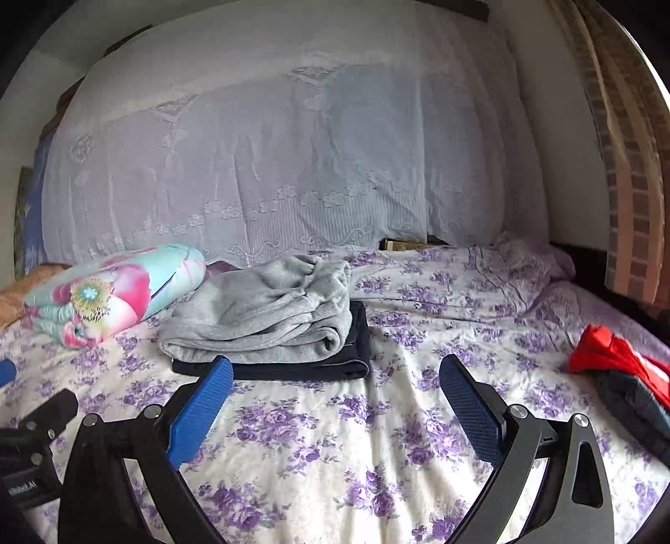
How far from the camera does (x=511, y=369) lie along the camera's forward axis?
0.919ft

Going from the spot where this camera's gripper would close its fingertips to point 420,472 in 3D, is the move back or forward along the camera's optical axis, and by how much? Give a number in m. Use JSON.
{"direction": "forward", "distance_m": 0.026}

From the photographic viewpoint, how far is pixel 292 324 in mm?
284

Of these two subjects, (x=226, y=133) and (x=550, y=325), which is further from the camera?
(x=226, y=133)

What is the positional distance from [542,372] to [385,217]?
46.7cm

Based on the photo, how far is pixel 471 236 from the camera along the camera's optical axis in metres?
0.597

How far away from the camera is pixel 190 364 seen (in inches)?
11.34

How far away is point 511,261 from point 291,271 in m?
0.520

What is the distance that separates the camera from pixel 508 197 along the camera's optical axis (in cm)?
59.4

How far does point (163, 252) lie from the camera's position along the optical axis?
0.531 meters

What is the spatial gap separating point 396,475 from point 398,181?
0.575 metres

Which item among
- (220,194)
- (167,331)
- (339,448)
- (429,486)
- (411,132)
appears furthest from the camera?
(220,194)

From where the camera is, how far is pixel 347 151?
56.5 centimetres

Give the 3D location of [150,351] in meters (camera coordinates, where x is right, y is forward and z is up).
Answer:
(-0.293, 0.318, -0.104)

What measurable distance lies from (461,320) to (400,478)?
331 millimetres

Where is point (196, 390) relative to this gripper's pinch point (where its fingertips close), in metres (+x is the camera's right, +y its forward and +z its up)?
(-0.054, -0.049, -0.003)

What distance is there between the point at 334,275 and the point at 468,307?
0.292m

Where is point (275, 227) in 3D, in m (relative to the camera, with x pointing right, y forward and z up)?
(-0.156, 0.632, 0.146)

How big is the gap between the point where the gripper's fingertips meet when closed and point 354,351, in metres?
0.202

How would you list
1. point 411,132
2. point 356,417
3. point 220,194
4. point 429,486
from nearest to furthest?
point 429,486 < point 356,417 < point 411,132 < point 220,194

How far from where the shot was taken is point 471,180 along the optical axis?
56.9cm

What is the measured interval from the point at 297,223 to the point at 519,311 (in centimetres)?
54.8

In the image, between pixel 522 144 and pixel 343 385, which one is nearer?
pixel 343 385

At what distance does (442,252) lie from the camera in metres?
0.573

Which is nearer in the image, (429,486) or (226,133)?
(429,486)

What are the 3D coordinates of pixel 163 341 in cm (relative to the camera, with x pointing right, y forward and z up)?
(-22.2, 26.9, -7.2)

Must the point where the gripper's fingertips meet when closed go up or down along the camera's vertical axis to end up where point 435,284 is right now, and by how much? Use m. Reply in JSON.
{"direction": "up", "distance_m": 0.038}
